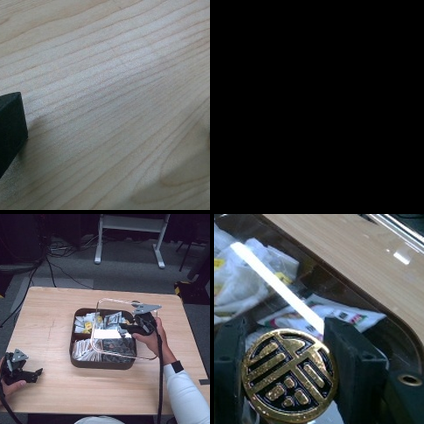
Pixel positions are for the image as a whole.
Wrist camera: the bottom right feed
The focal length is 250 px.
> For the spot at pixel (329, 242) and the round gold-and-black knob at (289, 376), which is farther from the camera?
That would be the spot at pixel (329, 242).
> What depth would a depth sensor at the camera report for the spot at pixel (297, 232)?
About 35.9cm from the camera.
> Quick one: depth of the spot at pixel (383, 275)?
The depth is 34.1cm.
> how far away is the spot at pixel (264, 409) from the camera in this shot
It's about 7.8cm away.
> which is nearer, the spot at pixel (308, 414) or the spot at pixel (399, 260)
The spot at pixel (308, 414) is closer to the camera.
